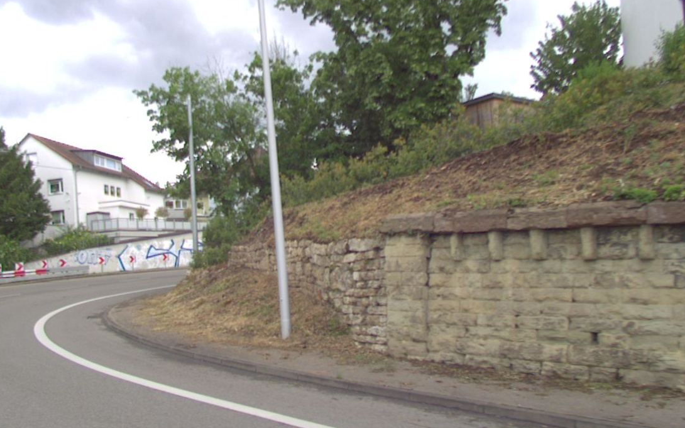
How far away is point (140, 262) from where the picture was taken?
52033 mm

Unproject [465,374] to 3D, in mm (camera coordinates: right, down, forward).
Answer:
(1688, 2158, 8773)

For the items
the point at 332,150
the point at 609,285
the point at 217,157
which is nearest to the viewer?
the point at 609,285

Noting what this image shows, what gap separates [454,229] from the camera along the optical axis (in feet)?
30.9

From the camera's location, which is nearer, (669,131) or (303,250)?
(669,131)

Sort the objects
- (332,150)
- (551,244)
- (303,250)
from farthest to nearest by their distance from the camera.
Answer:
(332,150) → (303,250) → (551,244)

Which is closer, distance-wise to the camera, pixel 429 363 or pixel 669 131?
pixel 429 363

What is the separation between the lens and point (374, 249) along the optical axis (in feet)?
35.9

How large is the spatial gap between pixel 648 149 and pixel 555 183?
56.9 inches

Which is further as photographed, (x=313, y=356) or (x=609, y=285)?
(x=313, y=356)

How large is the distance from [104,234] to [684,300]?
50.4 meters

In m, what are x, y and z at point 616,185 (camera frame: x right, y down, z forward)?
(3.51, -0.33, 8.67)

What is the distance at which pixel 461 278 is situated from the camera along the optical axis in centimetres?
953

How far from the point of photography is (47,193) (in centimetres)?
5337

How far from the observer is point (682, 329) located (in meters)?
7.58

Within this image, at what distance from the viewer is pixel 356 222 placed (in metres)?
12.5

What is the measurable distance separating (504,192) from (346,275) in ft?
10.2

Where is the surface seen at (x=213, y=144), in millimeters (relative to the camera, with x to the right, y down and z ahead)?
(-6254, -3260, 30121)

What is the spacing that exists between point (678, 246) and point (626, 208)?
699 mm

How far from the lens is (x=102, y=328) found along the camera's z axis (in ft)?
56.7

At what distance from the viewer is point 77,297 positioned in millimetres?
29291

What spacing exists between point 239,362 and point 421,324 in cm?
310

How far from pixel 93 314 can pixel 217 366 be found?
13.4 m
